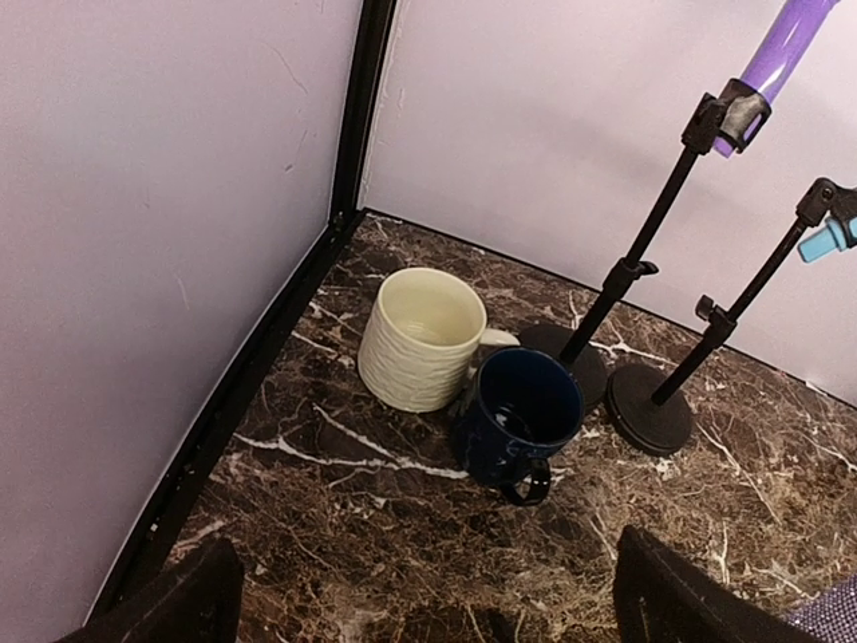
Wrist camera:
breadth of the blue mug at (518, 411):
7.9 centimetres.
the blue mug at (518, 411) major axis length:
11.3 centimetres.
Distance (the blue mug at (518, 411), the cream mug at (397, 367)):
11.8 centimetres.
